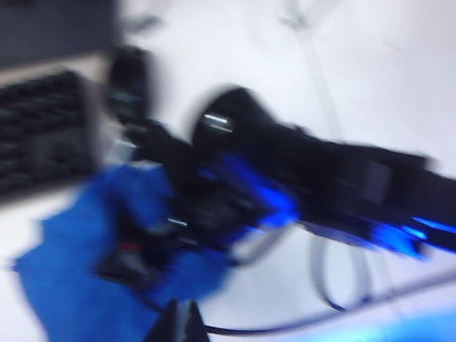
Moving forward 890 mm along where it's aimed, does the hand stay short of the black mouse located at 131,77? No
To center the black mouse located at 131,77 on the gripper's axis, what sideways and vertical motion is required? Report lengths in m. Left: 0.103 m; down: 0.097 m
